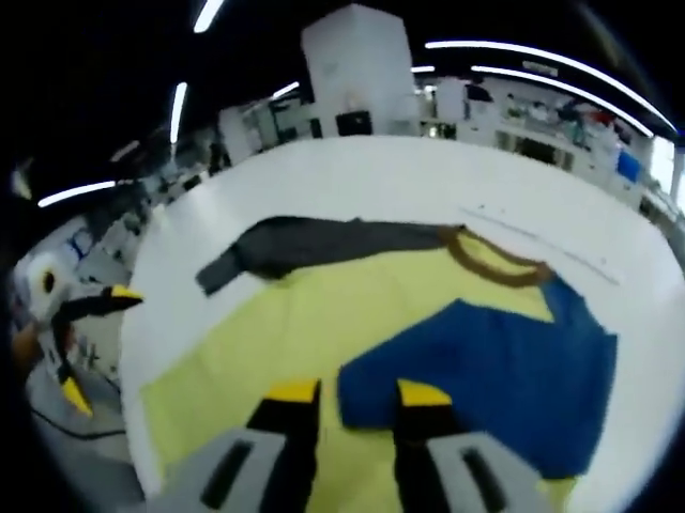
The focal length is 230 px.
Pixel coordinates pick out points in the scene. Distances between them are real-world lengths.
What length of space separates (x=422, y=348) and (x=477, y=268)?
118 mm

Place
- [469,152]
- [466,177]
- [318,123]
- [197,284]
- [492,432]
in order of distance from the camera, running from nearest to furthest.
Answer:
[492,432]
[197,284]
[466,177]
[469,152]
[318,123]

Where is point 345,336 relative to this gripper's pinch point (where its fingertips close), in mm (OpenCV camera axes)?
(-17, -6, 58)

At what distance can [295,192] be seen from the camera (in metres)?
0.490

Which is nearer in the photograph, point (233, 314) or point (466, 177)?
point (233, 314)

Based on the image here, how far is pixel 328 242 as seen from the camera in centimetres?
29.2

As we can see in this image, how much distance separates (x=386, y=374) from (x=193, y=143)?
6.118 metres

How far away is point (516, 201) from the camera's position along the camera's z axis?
317 mm

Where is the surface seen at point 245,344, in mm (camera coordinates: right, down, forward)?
(-104, 65, 195)

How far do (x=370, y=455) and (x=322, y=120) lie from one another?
3.323 m

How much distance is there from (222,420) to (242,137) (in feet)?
20.247

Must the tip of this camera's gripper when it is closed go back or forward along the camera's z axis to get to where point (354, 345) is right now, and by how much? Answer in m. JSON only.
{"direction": "forward", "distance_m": 0.050}

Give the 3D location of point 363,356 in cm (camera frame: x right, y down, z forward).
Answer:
(0.8, 5.7, 15.6)

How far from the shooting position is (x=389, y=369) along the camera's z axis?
5.71 inches

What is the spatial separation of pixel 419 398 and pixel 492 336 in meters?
0.109

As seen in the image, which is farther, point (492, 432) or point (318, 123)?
point (318, 123)

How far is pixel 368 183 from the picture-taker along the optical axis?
449 mm

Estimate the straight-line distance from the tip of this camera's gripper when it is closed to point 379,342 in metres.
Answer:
0.049

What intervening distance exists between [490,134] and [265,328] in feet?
7.405

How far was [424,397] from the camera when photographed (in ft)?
0.281

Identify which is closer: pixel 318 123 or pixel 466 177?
pixel 466 177

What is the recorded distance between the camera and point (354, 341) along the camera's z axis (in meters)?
0.180

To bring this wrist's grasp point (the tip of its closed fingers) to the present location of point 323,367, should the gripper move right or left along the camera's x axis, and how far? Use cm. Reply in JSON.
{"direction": "left", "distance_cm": 3.4}

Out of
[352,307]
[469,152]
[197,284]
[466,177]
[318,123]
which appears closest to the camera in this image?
[352,307]

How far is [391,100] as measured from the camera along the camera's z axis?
2053 millimetres

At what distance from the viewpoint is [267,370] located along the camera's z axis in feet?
0.563

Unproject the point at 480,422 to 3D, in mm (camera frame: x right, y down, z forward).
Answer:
(86, 98, 110)
